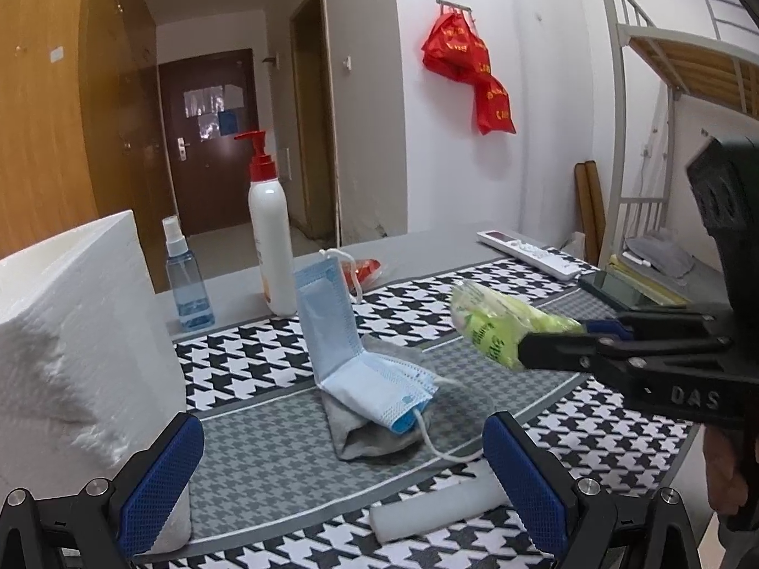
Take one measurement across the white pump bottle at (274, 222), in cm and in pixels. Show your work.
Actual span ≈ 3.6 cm
Endpoints: (252, 227), (288, 220)
Span in pixels = sqrt((288 - 252)^2 + (227 - 220)^2) = 37 px
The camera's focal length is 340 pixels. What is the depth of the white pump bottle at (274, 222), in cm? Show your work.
Depth = focal length * actual span / span in pixels = 340 * 3.6 / 37 = 33.1 cm
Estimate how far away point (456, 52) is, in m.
0.987
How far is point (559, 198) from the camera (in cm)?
172.6
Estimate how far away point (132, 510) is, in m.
0.059
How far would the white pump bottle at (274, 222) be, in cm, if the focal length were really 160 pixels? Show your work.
Depth = focal length * actual span / span in pixels = 160 * 3.6 / 37 = 15.6 cm
